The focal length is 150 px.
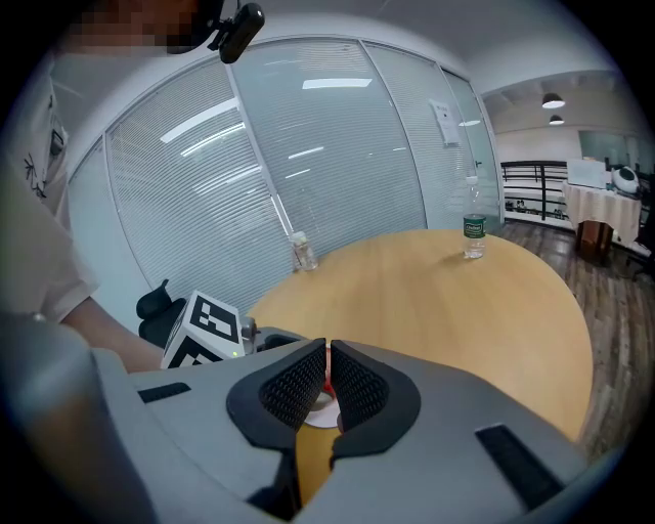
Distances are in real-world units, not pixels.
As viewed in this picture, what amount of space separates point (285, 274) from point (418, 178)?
4.118 ft

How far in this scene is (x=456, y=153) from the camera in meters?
1.119

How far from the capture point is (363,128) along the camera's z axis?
84.7 centimetres

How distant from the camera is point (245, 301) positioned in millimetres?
925

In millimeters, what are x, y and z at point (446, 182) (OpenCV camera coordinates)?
(1109, -747, 1158)

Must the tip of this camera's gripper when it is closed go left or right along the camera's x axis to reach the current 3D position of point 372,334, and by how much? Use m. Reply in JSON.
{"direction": "right", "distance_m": 0.096}

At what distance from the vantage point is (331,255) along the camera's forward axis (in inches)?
32.78

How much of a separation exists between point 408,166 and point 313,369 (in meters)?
1.378

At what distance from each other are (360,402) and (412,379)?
0.108ft

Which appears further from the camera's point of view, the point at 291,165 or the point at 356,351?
the point at 291,165

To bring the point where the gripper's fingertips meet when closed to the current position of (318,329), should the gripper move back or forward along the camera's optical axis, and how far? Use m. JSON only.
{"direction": "forward", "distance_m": 0.259}

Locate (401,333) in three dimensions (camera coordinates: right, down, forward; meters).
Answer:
(0.142, 0.139, 0.271)

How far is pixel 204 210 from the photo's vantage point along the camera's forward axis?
0.725 m

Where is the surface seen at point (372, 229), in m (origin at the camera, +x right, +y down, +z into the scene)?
(0.303, -0.226, 1.054)

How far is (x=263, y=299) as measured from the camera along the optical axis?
2.089 ft

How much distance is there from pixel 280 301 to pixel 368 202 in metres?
0.838

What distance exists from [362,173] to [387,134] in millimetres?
397

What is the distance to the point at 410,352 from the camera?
22.6cm

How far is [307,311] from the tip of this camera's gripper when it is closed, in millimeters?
360

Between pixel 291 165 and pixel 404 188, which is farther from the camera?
pixel 404 188

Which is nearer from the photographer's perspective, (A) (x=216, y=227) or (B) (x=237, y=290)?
(A) (x=216, y=227)

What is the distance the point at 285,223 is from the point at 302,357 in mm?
886

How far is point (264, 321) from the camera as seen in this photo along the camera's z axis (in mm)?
474

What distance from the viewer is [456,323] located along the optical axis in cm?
23.0

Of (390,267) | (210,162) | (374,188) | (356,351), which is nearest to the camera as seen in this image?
(356,351)

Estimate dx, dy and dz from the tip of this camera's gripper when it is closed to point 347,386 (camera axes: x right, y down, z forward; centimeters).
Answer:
(1.8, 2.3, -2.7)

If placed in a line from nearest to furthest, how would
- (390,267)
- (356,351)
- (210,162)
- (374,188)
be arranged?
1. (356,351)
2. (390,267)
3. (210,162)
4. (374,188)
